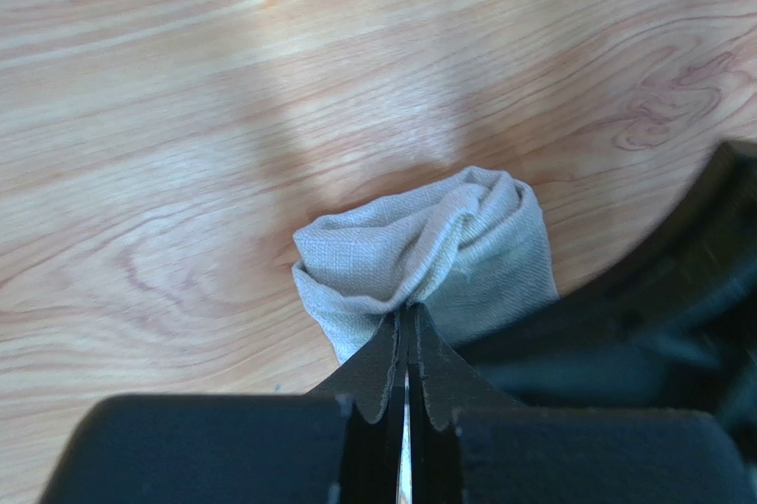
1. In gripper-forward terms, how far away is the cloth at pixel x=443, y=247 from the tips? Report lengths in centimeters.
0.8
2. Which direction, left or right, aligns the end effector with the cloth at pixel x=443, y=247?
right
